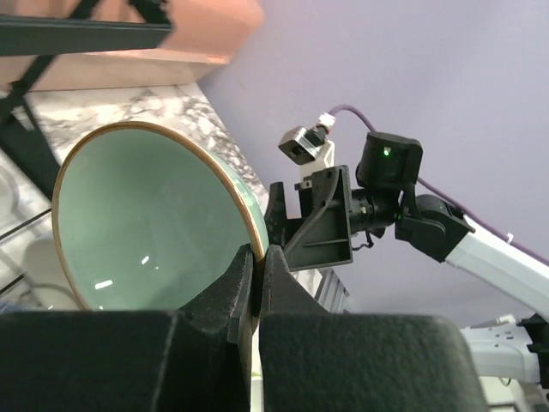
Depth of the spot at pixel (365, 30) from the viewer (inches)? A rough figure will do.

25in.

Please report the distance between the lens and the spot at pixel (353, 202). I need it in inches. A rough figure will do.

16in.

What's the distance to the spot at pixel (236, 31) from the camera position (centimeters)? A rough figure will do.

58cm.

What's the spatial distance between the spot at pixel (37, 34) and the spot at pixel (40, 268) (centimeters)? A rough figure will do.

25cm.

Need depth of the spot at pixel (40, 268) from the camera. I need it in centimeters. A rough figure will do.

31cm.

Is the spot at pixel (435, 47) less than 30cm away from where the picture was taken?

No.

